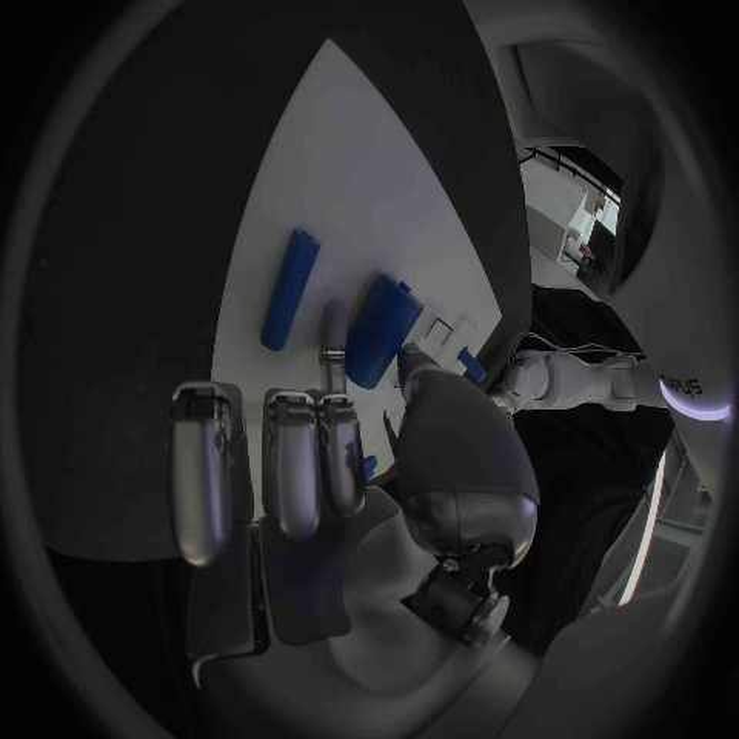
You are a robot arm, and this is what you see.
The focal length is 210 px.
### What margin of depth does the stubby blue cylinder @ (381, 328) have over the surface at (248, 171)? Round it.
It's 6cm deeper.

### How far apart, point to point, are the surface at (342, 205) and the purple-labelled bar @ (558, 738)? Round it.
I can't answer that: there isn't a purple-labelled bar in the photo.

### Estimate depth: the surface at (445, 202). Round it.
Maybe 13cm.

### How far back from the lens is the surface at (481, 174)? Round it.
13cm, roughly.

